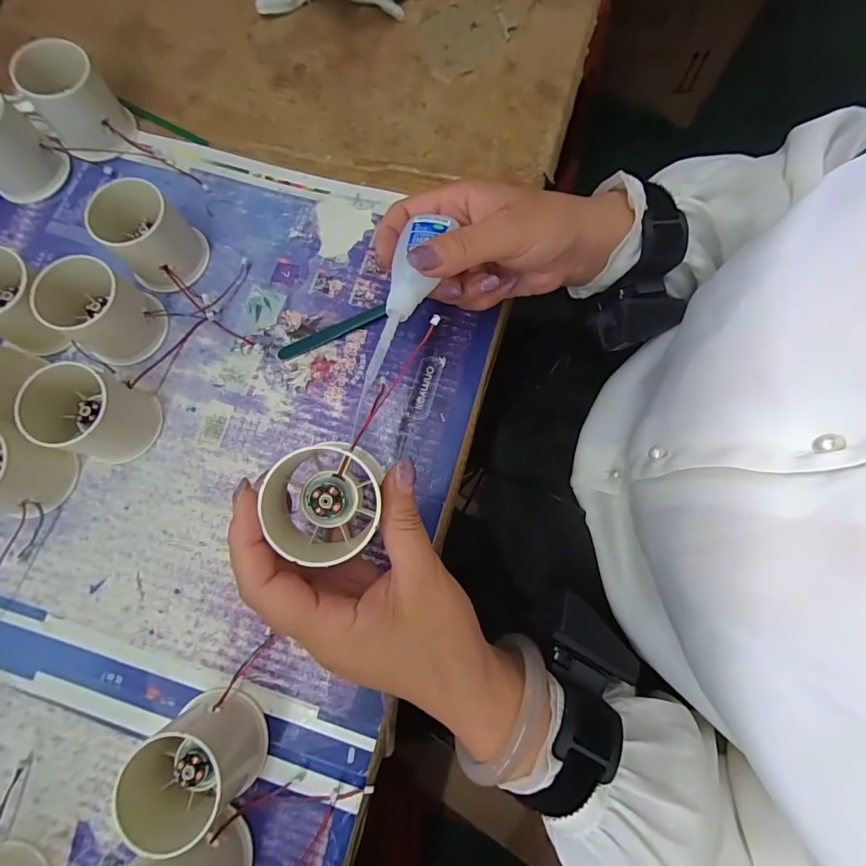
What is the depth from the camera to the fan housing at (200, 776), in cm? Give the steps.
Edges: (238, 686), (238, 865)
True size across the view ≈ 9.5 cm
Apparent size = 865 - 686 = 179 px
Focal length ≈ 430 px
Depth = focal length * true size / apparent size = 430 * 9.5 / 179 = 22.8 cm
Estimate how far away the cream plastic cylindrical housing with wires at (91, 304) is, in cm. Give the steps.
Edges: (39, 272), (160, 347)
True size across the view ≈ 9.5 cm
Apparent size = sqrt((160 - 39)^2 + (347 - 272)^2) = 142 px
Depth = focal length * true size / apparent size = 430 * 9.5 / 142 = 28.8 cm
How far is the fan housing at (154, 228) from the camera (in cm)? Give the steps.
Edges: (99, 188), (194, 283)
True size across the view ≈ 9.3 cm
Apparent size = sqrt((194 - 99)^2 + (283 - 188)^2) = 134 px
Depth = focal length * true size / apparent size = 430 * 9.3 / 134 = 29.8 cm
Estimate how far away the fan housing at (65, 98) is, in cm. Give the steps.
Edges: (30, 41), (124, 150)
True size across the view ≈ 10.6 cm
Apparent size = sqrt((124 - 30)^2 + (150 - 41)^2) = 144 px
Depth = focal length * true size / apparent size = 430 * 10.6 / 144 = 31.7 cm
